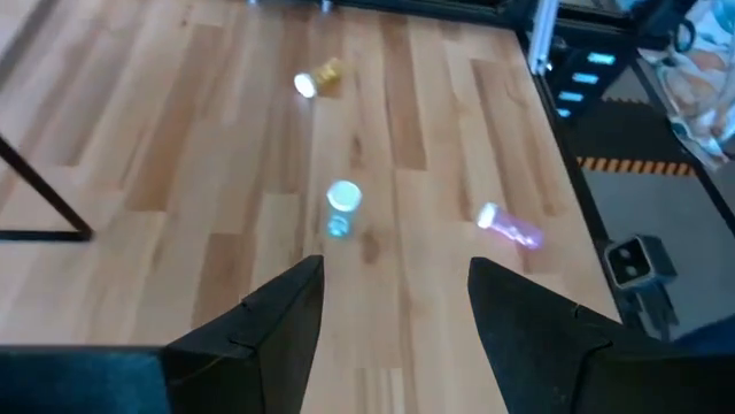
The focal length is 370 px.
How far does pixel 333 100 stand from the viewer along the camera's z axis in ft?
1.497

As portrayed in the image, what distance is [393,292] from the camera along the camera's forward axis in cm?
34.6

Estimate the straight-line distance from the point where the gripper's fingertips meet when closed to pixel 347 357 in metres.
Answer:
0.228

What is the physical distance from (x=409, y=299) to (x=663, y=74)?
2519 mm

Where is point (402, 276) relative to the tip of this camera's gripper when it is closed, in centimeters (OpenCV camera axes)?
(2.1, 4.4, 24.5)

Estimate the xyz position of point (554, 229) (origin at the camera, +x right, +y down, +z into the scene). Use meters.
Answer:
(0.205, 0.022, 0.411)

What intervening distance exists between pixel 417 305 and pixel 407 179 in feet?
0.459

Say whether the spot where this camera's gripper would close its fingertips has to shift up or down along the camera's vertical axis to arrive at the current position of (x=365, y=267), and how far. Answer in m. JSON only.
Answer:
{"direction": "down", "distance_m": 0.035}

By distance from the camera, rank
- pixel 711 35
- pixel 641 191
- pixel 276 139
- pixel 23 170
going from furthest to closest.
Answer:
pixel 711 35 → pixel 641 191 → pixel 276 139 → pixel 23 170

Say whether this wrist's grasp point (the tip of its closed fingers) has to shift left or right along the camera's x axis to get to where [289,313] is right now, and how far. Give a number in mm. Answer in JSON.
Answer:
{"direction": "left", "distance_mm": 25}

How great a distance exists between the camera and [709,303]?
1.358 m

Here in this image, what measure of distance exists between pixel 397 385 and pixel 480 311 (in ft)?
0.787

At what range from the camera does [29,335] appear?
28.0 centimetres

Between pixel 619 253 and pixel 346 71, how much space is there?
38.1cm

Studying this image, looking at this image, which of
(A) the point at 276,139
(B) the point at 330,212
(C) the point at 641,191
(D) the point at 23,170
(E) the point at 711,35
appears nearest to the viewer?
(D) the point at 23,170

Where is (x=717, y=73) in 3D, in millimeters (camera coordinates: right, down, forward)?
(2030, -799, 2152)

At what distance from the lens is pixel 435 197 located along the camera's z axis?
0.407 m

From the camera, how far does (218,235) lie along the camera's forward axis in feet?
1.133

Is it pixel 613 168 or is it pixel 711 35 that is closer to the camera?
pixel 613 168

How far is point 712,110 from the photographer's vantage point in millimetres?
1950

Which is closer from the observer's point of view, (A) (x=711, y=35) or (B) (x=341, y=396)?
(B) (x=341, y=396)

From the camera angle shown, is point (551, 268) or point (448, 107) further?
point (448, 107)

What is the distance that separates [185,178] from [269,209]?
90 mm

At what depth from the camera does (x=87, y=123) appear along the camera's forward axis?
1.259 ft

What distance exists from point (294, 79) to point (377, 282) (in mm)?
277

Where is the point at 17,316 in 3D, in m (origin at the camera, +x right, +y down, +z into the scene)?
(-0.272, 0.083, 0.285)

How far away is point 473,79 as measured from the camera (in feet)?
1.709
